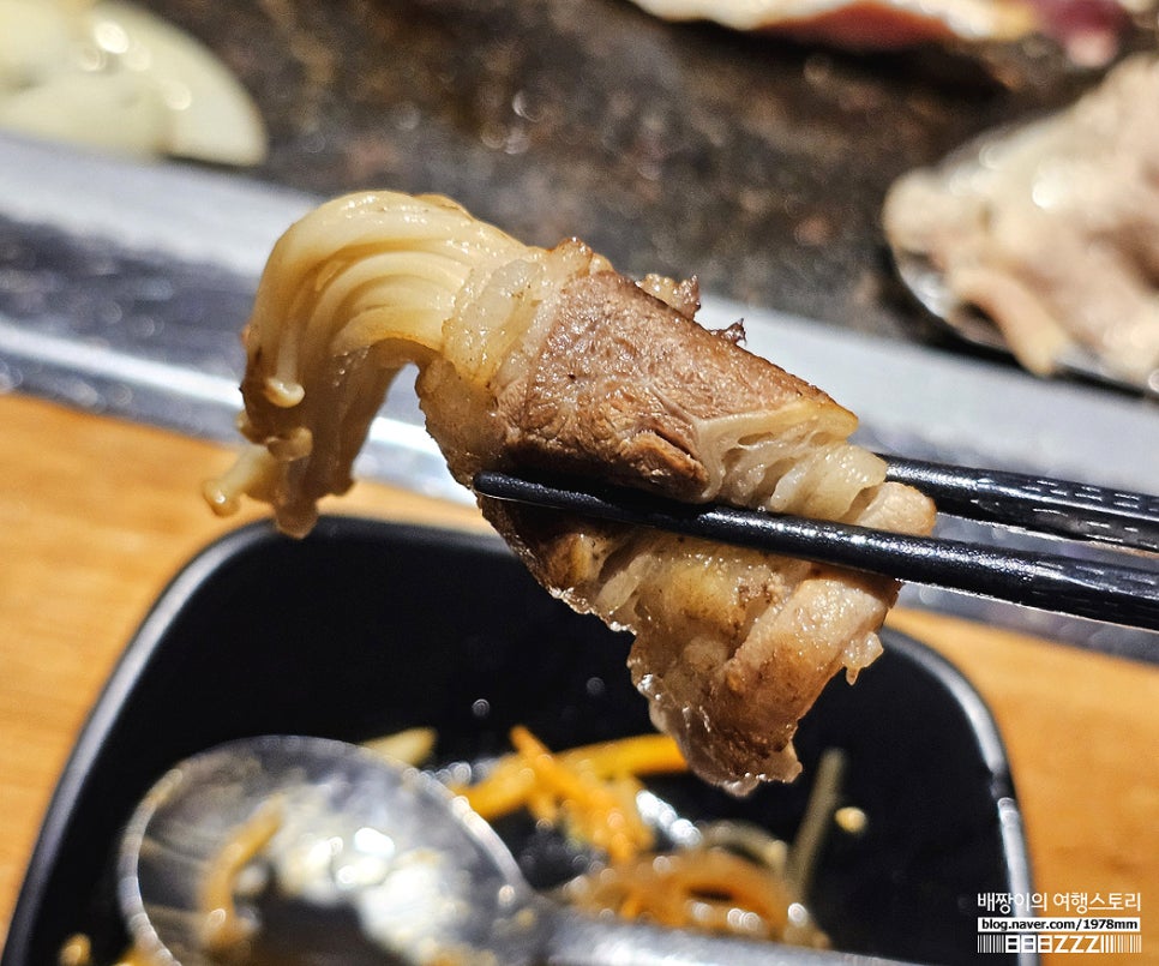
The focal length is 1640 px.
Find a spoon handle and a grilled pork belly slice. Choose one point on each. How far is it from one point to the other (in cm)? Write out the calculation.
Spoon handle: pixel (674, 948), depth: about 20.6 cm
Grilled pork belly slice: pixel (584, 421), depth: about 16.8 cm
Offset across the image: about 6.6 cm
Depth offset = 20.6 - 16.8 = 3.8 cm
Distance = sqrt(offset across the image^2 + depth offset^2) = sqrt(6.6^2 + 3.8^2) = 7.6 cm
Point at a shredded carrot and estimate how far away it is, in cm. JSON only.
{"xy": [578, 786], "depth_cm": 25.1}
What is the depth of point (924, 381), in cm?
32.0
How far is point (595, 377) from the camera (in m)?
0.169
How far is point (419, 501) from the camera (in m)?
0.275
